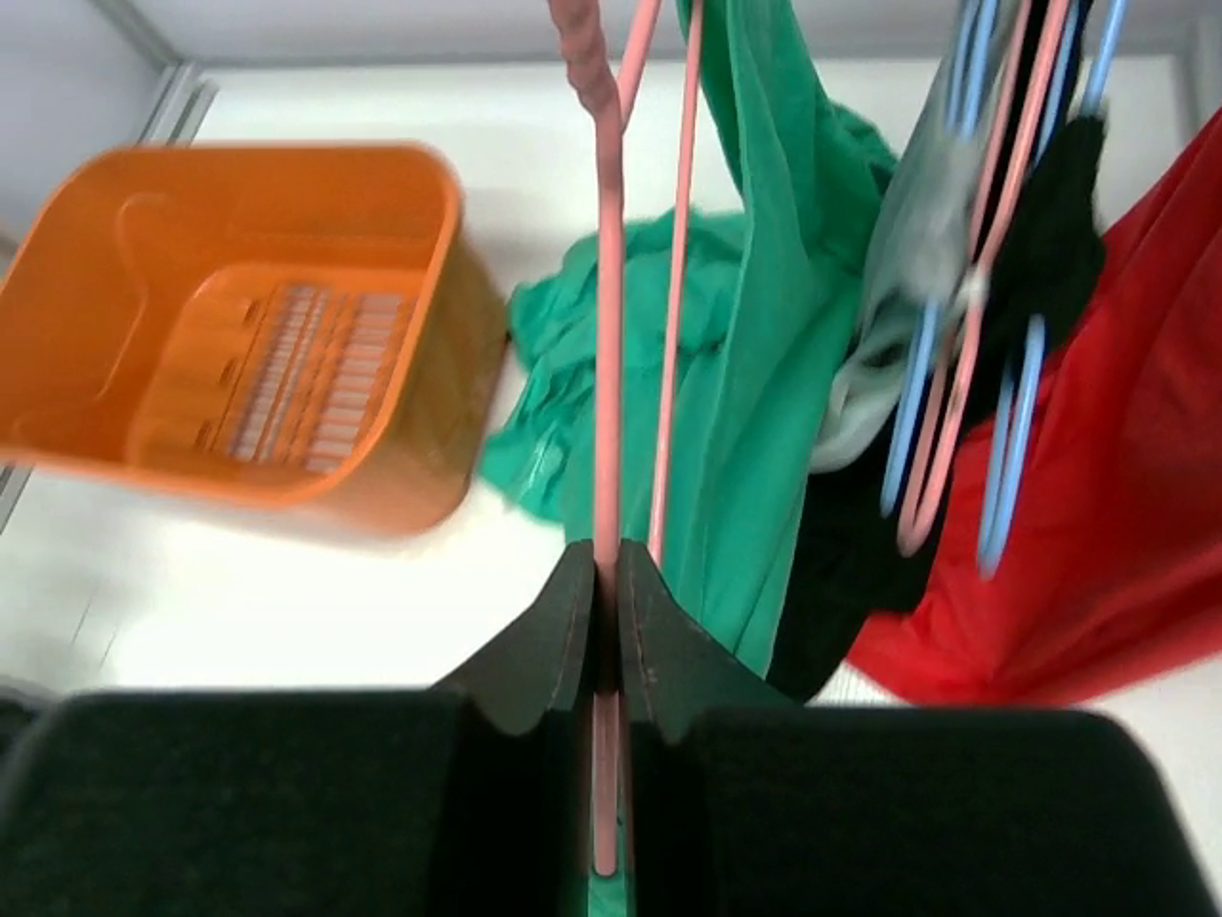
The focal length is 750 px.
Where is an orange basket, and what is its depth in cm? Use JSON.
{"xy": [249, 325], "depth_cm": 70.3}
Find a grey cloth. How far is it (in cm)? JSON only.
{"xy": [919, 243], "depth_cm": 21.5}
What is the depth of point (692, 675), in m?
0.081
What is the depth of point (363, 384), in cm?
65.5
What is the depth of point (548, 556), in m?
0.575
